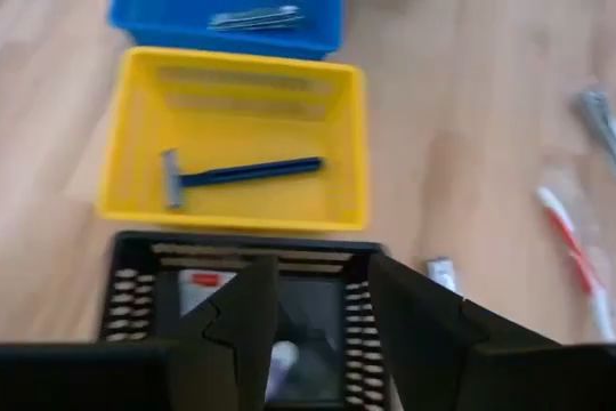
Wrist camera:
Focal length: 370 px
Gripper aimed at the blue bin at pixel <183, 30>, within 50 mm? (yes/no)

no

Depth of the blue bin at pixel <183, 30> from the viewer? Give it in mm. Just the number.

240

The yellow bin at pixel <238, 109> sits on which side of the fingers, left or right?

left

Report the distance the yellow bin at pixel <238, 109> lies ahead of the fingertips along the gripper's heading. Give it in mm. Just the number.

191

